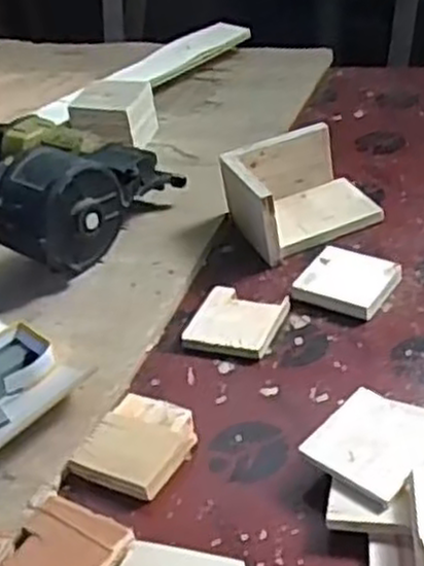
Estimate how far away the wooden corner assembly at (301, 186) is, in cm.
96.5
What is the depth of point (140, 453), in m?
0.70
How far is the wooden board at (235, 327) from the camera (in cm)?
83.5
